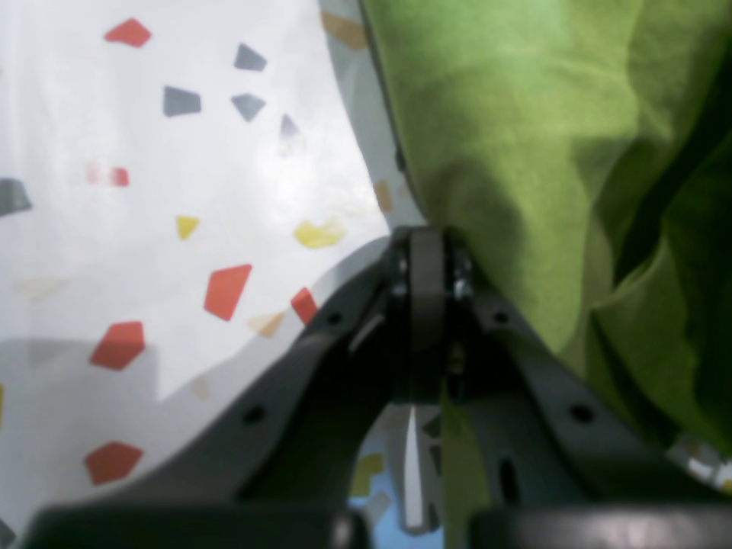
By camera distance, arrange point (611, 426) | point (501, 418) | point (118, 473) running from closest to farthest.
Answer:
point (611, 426) < point (501, 418) < point (118, 473)

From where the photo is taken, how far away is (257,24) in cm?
10.5

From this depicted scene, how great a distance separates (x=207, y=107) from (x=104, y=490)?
0.292 feet

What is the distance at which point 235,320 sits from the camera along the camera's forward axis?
0.341ft

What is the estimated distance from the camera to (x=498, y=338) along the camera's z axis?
3.05 inches

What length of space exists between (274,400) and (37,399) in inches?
2.33

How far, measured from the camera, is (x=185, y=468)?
0.189 feet

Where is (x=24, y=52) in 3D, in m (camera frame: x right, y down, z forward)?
(-0.070, -0.046, 0.095)

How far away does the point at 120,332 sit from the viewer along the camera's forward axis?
0.097 meters

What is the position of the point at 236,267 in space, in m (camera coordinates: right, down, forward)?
(-0.030, -0.002, 0.104)

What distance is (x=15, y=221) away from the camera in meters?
0.093

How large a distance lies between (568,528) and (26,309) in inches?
4.15

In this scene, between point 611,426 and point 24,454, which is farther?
point 24,454

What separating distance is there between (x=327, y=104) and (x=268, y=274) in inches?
1.85

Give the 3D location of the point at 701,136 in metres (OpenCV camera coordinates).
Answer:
(0.115, -0.047, 0.127)

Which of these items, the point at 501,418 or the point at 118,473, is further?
the point at 118,473

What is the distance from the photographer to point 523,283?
0.106 meters

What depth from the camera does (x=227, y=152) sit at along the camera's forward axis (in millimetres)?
103

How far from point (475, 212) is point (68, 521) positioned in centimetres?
9.5

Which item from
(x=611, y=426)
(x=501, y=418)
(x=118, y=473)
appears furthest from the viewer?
(x=118, y=473)

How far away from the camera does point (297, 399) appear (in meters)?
0.068

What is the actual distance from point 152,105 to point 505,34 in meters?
0.089

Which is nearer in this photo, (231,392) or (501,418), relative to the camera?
(501,418)
